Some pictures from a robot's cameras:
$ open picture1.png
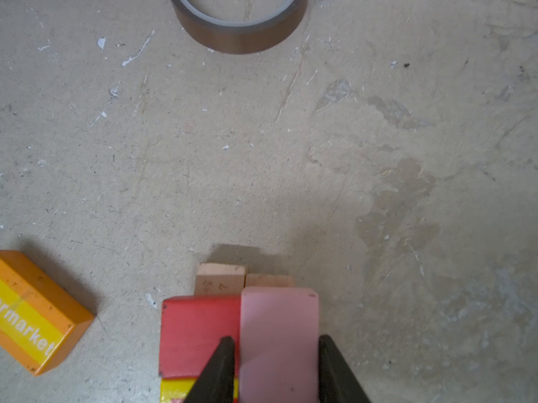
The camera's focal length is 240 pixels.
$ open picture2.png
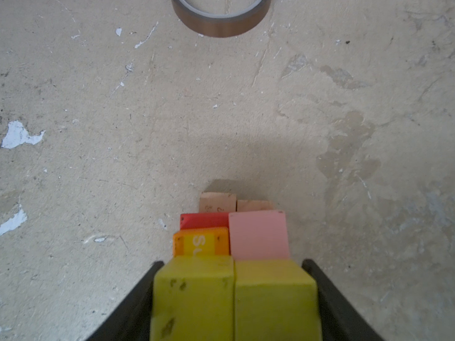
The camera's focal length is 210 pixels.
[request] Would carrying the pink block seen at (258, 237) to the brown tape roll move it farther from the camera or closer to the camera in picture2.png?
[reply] farther
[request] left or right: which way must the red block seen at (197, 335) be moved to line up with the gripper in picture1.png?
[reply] right
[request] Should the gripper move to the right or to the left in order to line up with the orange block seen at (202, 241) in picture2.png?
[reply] left
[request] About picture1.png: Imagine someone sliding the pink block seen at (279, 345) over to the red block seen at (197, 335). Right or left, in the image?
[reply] left
